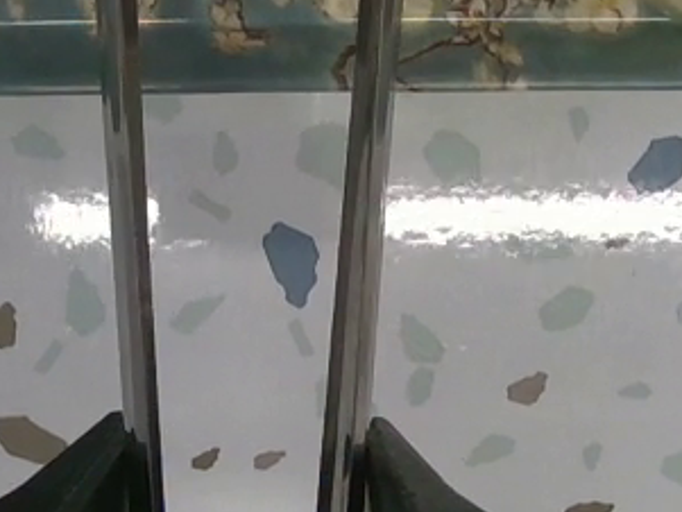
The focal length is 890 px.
The spot at pixel [316, 245] is at a depth of 212 millimetres.
Of the spot at pixel [549, 19] and the spot at pixel [73, 467], the more distant from the viewpoint is the spot at pixel [549, 19].
The distance separating the spot at pixel [232, 155] and the spot at pixel [592, 19] is roughly 84 millimetres.
The spot at pixel [592, 19] appears at a camera distance of 192 millimetres.
The 3D distance between the spot at pixel [497, 227] and the spot at pixel [73, 467] comes to 129 millimetres.
The spot at pixel [569, 270] and the spot at pixel [549, 19] are 61 millimetres apart.
